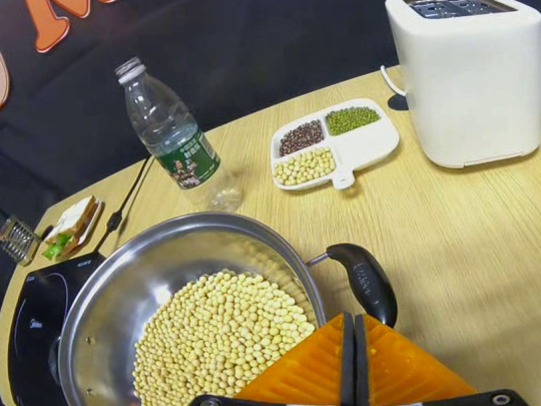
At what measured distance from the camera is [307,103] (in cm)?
50.5

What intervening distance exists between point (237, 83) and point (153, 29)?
213mm

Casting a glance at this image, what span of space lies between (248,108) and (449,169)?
434 millimetres

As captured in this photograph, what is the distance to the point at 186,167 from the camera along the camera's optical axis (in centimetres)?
33.0

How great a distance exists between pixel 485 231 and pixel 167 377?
30.8 centimetres

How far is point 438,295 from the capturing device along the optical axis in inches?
7.71

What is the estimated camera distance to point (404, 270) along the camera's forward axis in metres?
0.224

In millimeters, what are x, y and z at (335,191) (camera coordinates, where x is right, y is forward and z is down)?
(66, 323, -13)

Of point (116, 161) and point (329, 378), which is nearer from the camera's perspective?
point (329, 378)

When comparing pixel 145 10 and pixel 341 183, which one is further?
pixel 145 10

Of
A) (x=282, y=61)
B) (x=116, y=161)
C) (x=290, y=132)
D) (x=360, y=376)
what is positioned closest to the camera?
(x=360, y=376)

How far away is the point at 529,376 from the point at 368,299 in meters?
0.127

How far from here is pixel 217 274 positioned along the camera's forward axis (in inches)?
11.70

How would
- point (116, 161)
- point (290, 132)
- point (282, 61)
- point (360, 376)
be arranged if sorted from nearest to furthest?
point (360, 376), point (290, 132), point (282, 61), point (116, 161)

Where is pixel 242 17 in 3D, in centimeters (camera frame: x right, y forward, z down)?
(-6.9, 47.5, -36.0)

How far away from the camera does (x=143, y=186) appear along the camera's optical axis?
55.6 cm

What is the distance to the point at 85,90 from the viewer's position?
1.881 ft

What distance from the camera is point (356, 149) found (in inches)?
13.05

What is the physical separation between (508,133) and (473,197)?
0.072 meters

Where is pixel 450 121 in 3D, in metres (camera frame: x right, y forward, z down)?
(0.143, 0.222, -0.075)

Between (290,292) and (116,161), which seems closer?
(290,292)

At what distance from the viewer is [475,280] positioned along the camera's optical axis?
0.617 feet

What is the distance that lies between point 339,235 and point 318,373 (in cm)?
19.3
